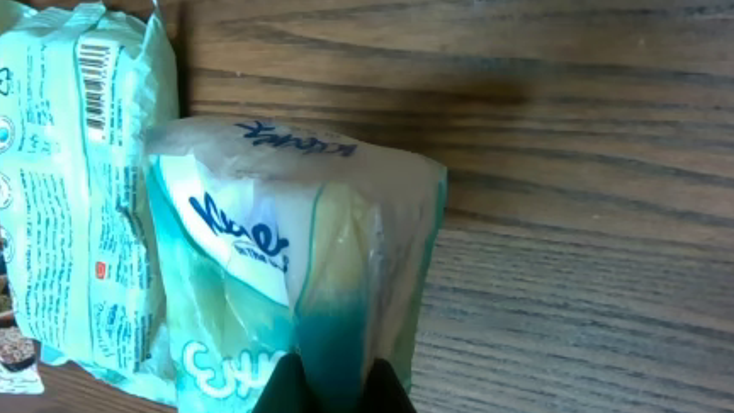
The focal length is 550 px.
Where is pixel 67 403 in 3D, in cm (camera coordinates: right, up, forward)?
(-13.3, -8.7, 24.3)

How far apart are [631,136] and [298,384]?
99 mm

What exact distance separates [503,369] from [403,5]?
10.6 centimetres

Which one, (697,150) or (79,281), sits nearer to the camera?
(697,150)

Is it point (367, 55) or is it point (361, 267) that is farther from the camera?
point (367, 55)

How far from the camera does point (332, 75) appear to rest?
0.154m

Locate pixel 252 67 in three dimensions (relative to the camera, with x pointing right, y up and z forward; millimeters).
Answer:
(-34, 42, 162)

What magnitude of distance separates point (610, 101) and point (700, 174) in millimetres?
26

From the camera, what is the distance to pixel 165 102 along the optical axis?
0.159 metres

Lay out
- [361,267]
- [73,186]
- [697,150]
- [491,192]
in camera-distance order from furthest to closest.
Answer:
[73,186], [491,192], [697,150], [361,267]

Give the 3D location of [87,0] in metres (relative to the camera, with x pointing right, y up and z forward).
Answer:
(-0.093, 0.068, 0.176)

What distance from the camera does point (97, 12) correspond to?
164 mm

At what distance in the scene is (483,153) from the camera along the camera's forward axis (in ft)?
0.478

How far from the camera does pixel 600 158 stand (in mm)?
136

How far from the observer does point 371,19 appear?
14.5 centimetres

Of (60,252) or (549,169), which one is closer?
(549,169)

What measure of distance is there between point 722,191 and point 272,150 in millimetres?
104

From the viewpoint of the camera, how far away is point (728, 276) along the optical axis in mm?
134

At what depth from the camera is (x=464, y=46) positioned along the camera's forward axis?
139 mm

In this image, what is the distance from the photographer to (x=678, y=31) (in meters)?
0.122

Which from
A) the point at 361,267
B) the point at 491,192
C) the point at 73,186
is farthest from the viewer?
the point at 73,186

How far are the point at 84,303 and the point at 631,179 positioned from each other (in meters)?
0.168
